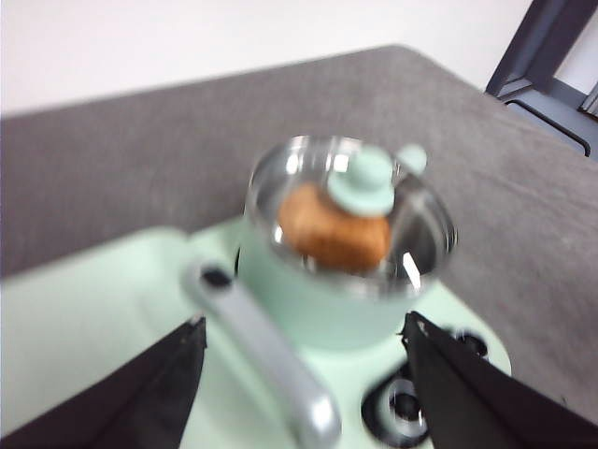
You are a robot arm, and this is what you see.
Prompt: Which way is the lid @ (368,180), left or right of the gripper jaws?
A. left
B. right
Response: B.

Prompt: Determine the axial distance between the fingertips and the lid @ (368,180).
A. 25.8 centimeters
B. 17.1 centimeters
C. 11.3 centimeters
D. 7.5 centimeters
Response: B.

